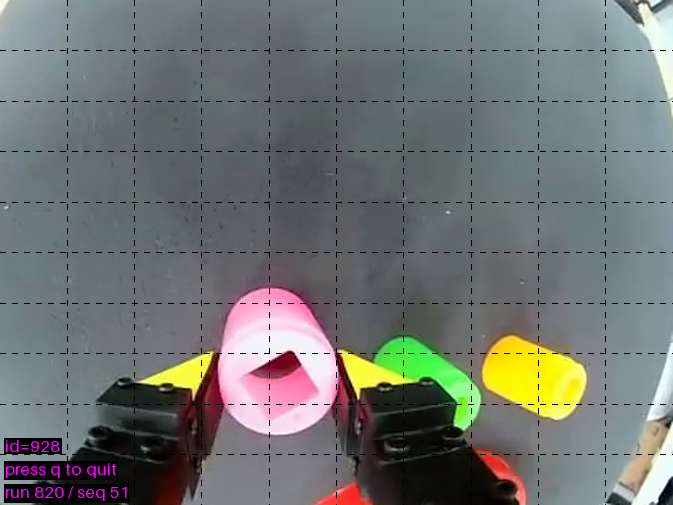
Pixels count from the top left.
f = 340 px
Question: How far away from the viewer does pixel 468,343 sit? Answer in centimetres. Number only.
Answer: 15.4

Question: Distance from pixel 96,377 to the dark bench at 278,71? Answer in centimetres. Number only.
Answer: 16.9

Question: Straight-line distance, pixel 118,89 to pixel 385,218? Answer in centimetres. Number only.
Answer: 14.2

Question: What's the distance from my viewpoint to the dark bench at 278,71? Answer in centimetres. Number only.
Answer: 13.8

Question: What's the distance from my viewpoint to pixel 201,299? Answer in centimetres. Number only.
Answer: 13.3

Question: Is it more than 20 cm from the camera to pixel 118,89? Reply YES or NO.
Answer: NO

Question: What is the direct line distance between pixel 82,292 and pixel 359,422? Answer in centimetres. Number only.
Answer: 13.1

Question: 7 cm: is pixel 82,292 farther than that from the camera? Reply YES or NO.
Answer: YES

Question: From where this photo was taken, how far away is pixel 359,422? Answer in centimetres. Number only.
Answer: 8.0

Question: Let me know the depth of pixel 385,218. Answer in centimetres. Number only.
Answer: 14.6

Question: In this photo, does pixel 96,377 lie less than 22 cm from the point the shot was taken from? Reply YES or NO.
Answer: YES

